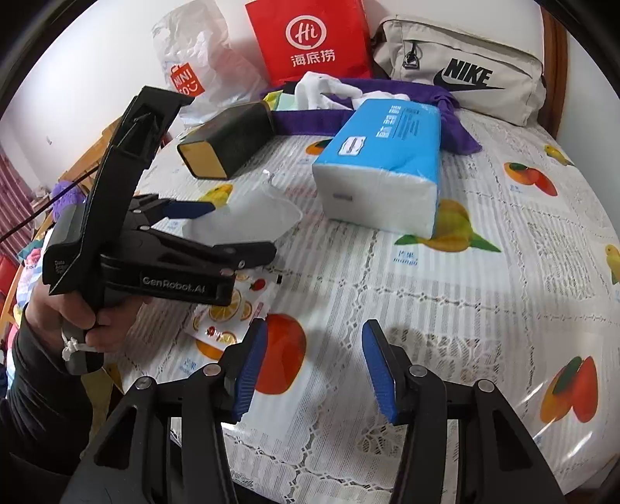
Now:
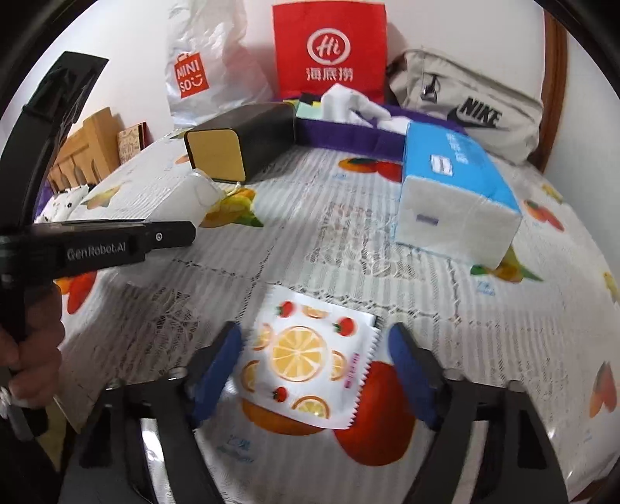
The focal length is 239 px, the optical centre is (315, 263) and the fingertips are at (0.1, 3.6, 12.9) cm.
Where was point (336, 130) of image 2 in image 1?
[306, 117]
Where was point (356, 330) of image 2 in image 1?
[265, 287]
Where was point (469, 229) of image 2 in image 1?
[383, 201]
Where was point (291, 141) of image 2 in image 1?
[270, 133]
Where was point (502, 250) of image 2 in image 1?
[426, 219]
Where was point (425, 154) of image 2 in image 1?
[345, 137]
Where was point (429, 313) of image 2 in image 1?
[336, 279]
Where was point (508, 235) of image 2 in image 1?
[427, 204]
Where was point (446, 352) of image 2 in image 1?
[345, 314]
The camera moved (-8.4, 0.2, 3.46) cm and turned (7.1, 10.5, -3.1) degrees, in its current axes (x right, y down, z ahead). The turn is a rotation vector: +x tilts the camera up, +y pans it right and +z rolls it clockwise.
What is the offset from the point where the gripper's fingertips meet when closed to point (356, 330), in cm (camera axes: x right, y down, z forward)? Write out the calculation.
In image 1: (265, 287)
Lens distortion: small
With the camera's turn undone = (265, 287) rotated by (-7.1, -10.5, 3.1) degrees = (213, 316)
Disparity in x = 213 - 356 = -143 px
Pixels from centre = 213 - 315 = -102 px
Depth = (focal length * move right - pixels from centre * move ahead) / disparity = (239 * (-8.4) - (-102) * 3.46) / (-143) = (-2007.6 - (-352.92)) / (-143) = -1654.68 / (-143) = 11.6 cm
Right of the camera ~ 2.1 cm
Down from the camera ~ 3.4 cm
From the fingertips = (right, down, depth) - fingertips = (2.1, 3.4, 11.6) - (0.1, 3.6, 12.9) = (2.0, -0.2, -1.3) cm
Between the fingers? yes
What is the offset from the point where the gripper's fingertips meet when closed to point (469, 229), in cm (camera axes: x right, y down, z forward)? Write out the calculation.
In image 1: (383, 201)
Lens distortion: too large to triangulate
Depth ~ 13.5 cm
Right of the camera ~ 10.3 cm
Down from the camera ~ -2.3 cm
From the fingertips = (right, down, depth) - fingertips = (10.3, -2.3, 13.5) - (0.1, 3.6, 12.9) = (10.2, -5.9, 0.6) cm
Between the fingers? no
